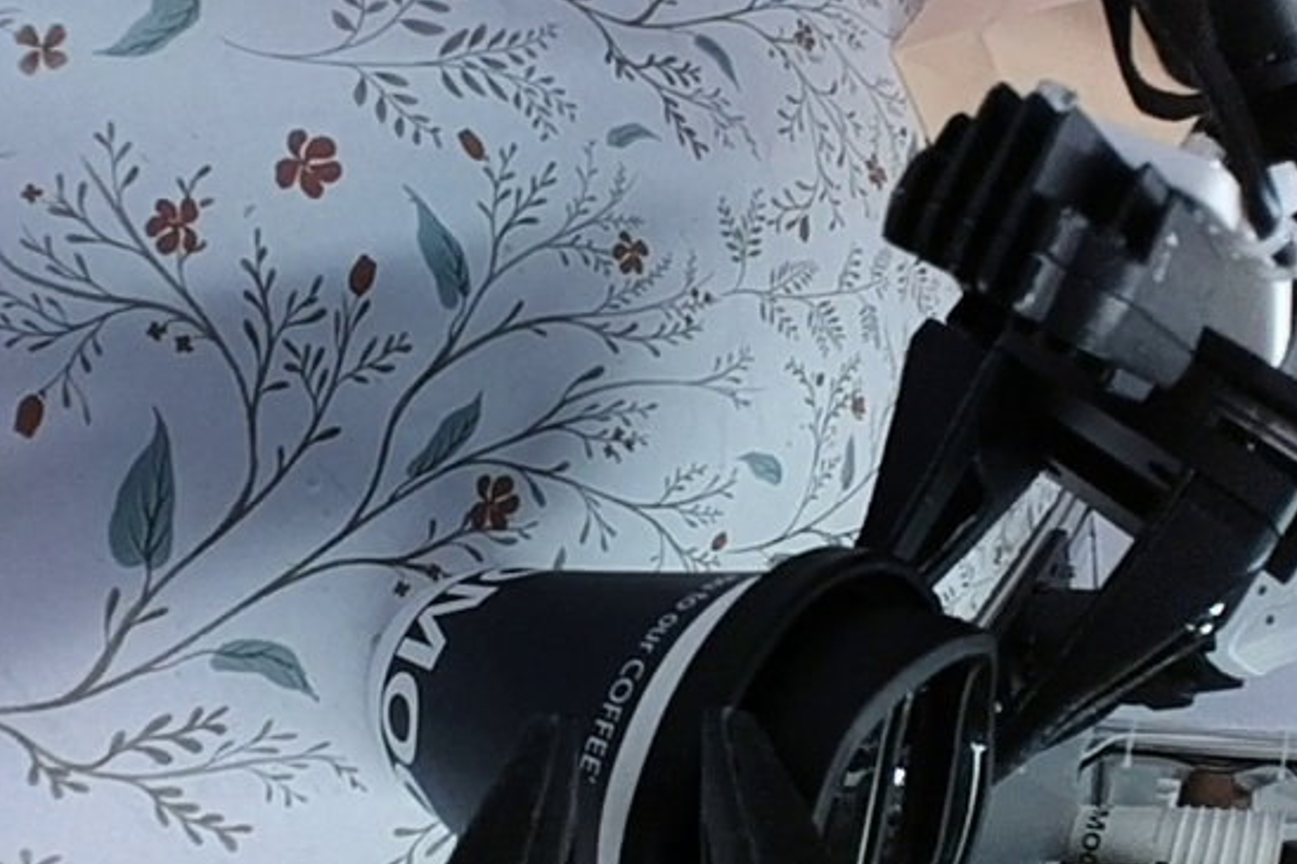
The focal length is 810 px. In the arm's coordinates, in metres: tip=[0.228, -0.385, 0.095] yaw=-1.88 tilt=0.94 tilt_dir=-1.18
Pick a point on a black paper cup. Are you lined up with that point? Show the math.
Black paper cup: at (869, 687)
Going straight down, the gripper lands at: (622, 741)
Gap right in the image ≈ 0.022 m
Gap up in the image ≈ 0.006 m
Image right, in the arm's axes = (cos(yaw), sin(yaw)) = (cos(-1.88), sin(-1.88)) = (-0.304, -0.953)
Image up, in the arm's axes = (-sin(yaw), cos(yaw)) = (0.953, -0.304)
Move = gap right × image right + gap up × image up = 0.022 × (-0.304, -0.953) + 0.006 × (0.953, -0.304) = (-0.001, -0.023) m
Goal = tip + move = (0.228, -0.385) + (-0.001, -0.023) = (0.227, -0.408) m
Length of the move = √((-0.001)² + (-0.023)²) = 0.023 m
Lined up (within 0.02 m)? 0.023 ≥ 0.02, so no
